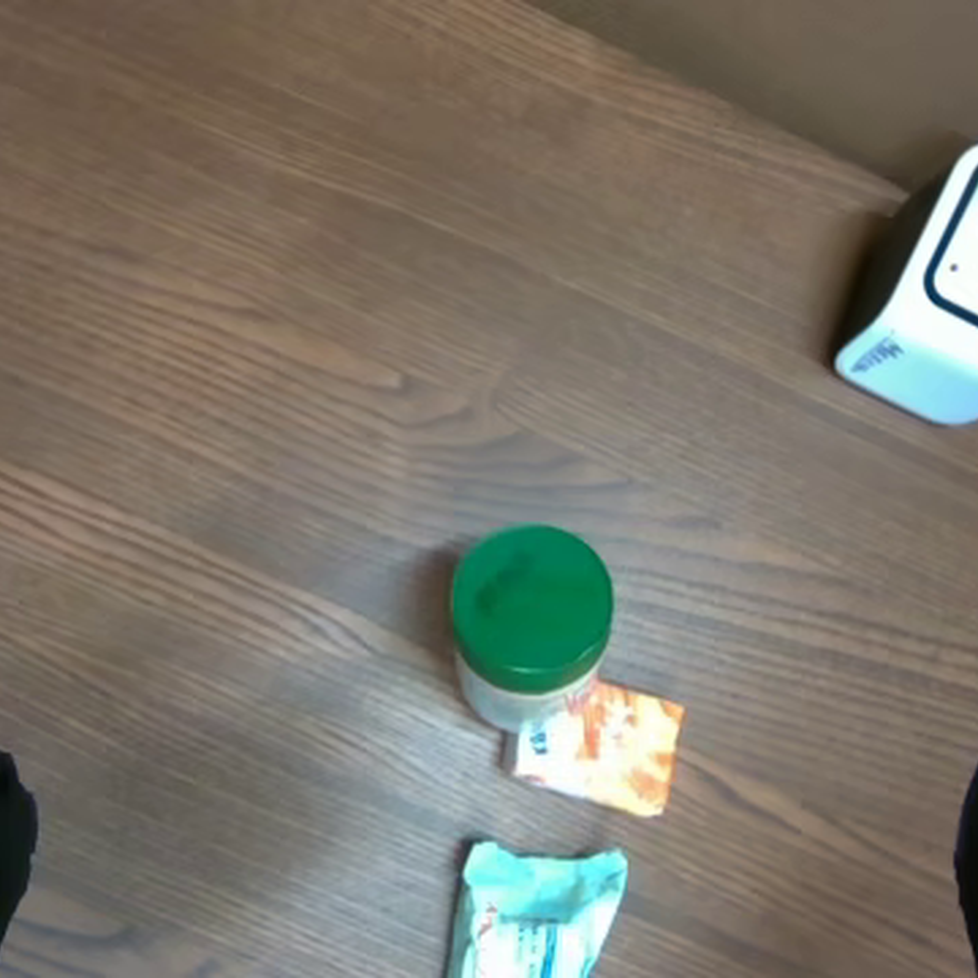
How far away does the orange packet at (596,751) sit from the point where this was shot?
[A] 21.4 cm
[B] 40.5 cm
[B] 40.5 cm
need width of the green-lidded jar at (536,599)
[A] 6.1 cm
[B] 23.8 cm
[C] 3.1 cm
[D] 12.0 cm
[A] 6.1 cm
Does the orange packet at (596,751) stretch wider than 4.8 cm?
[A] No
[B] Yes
[B] Yes
